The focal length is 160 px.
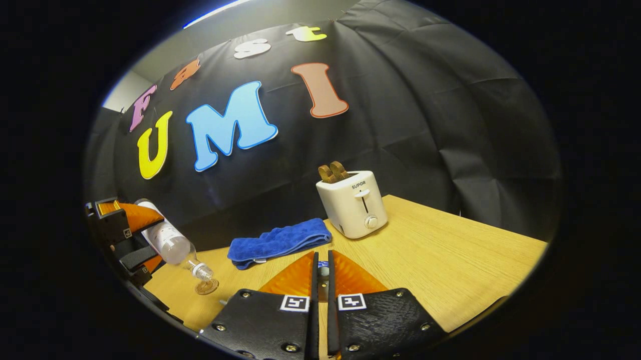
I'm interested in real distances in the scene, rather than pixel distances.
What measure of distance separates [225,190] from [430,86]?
0.902 meters

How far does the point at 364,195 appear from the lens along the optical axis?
13.88 inches

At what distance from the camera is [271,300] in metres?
0.059

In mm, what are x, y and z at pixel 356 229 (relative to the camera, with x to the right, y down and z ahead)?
(86, 122, 366)

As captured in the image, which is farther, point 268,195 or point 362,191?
point 268,195

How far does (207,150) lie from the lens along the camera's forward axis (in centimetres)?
50.4

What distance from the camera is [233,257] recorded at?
387mm

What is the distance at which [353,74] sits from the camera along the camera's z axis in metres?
0.587

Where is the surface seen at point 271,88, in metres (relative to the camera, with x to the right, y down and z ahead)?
(-0.204, -0.454, 0.530)

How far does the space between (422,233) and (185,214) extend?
84.3cm

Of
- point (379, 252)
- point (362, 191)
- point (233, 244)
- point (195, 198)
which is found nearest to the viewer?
point (379, 252)

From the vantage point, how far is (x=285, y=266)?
34.2 centimetres

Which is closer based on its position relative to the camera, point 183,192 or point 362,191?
point 362,191

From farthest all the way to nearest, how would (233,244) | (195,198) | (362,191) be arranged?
(195,198) → (233,244) → (362,191)

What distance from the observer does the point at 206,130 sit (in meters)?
0.493

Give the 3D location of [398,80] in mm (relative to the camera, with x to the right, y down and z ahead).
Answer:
(323, -495, 476)

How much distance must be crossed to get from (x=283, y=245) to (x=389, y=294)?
1.330 ft

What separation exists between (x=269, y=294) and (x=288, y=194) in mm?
529

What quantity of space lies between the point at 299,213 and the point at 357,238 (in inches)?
11.12

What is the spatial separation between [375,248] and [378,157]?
46.1 centimetres

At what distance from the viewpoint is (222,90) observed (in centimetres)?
48.9

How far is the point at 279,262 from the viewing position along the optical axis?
0.366 metres
